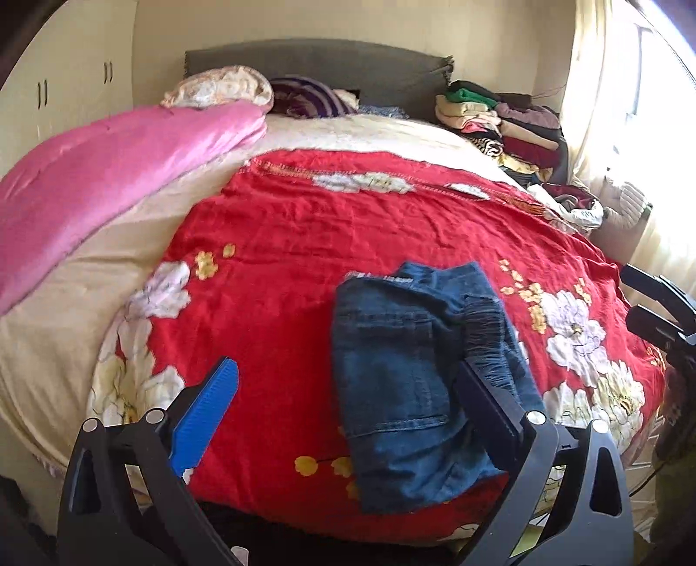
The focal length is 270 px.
Prompt: Is the surface at (363,65) further away from the camera than the surface at (204,289)?
Response: Yes.

Prompt: Which one's nearer, the surface at (502,262) or the surface at (430,412)?
Response: The surface at (430,412).

Prompt: Tell me: the surface at (186,340) or the surface at (219,207), which is nearer the camera?
Response: The surface at (186,340).

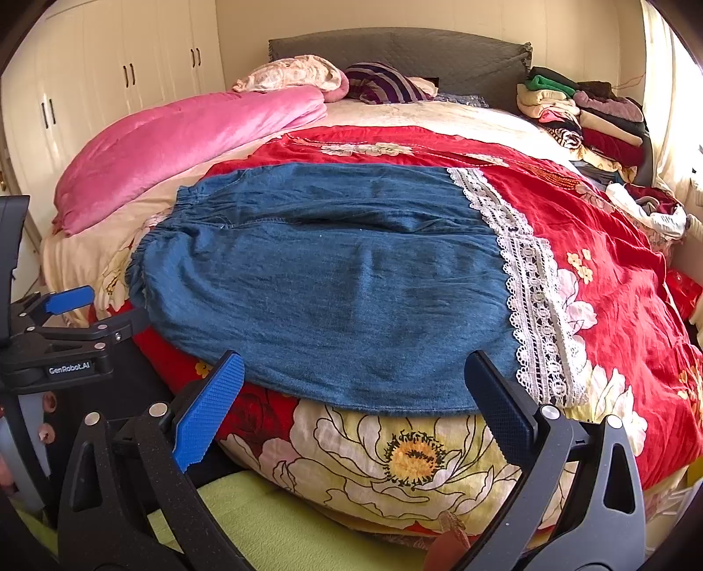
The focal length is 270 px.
Prompt: Is the surface at (399,214) further away from the camera than the surface at (313,439)?
Response: Yes.

Prompt: Which one's nearer, the surface at (197,395) or the surface at (237,478)?
Response: The surface at (197,395).

Prompt: Tell me: the surface at (371,268) or the surface at (475,149), which is nearer the camera?
Response: The surface at (371,268).

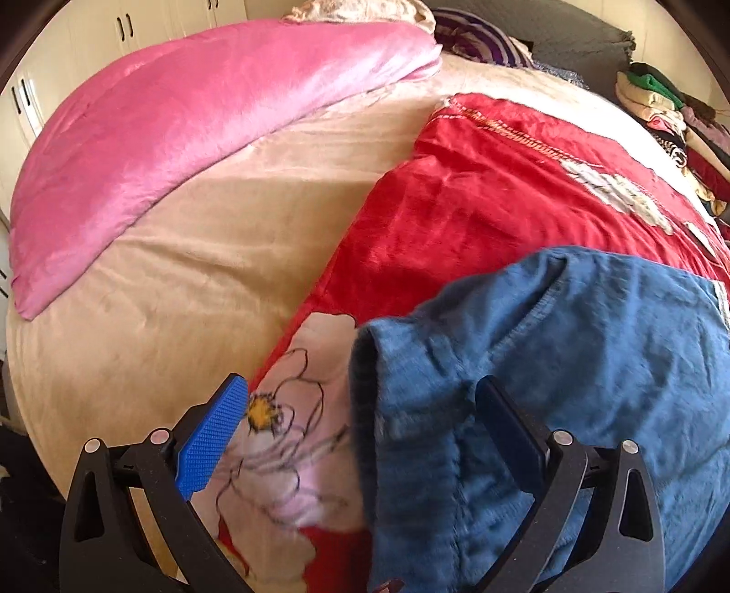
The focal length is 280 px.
Prompt: Is the surface at (598,290) further away from the camera than the surface at (151,307)?
Response: No.

Prompt: Which one's nearer, the surface at (469,143) or the surface at (484,348)?
Response: The surface at (484,348).

Prompt: Tell me: the surface at (256,392) or the surface at (529,180), which is nearer the camera?
Response: The surface at (256,392).

